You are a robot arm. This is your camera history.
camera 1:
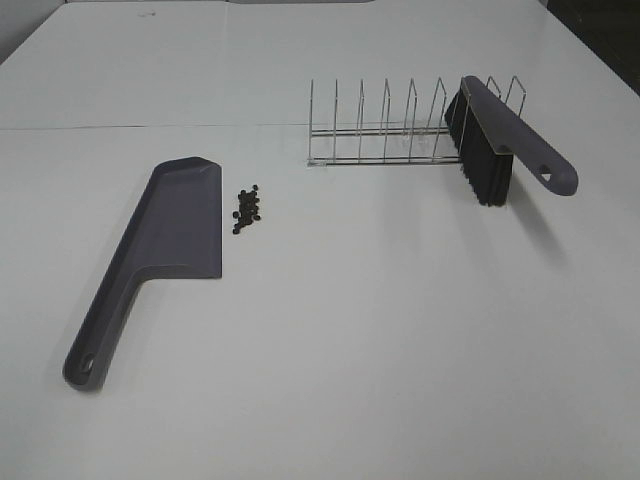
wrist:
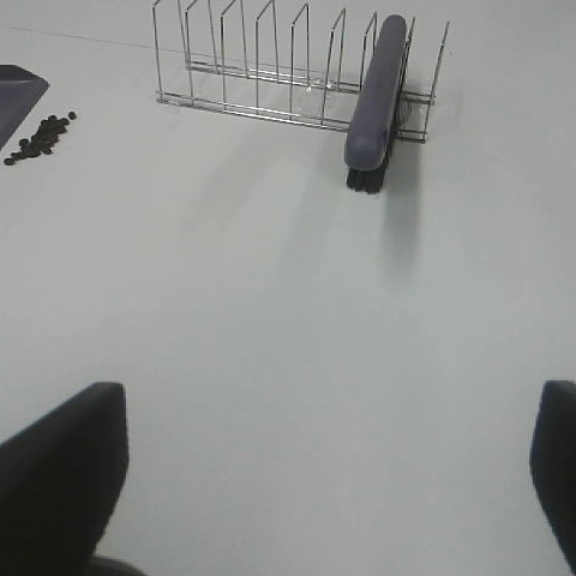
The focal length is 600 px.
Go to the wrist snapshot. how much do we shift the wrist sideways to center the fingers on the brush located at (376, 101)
right 4.5 cm
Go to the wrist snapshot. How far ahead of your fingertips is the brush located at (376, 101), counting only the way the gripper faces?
40.1 cm
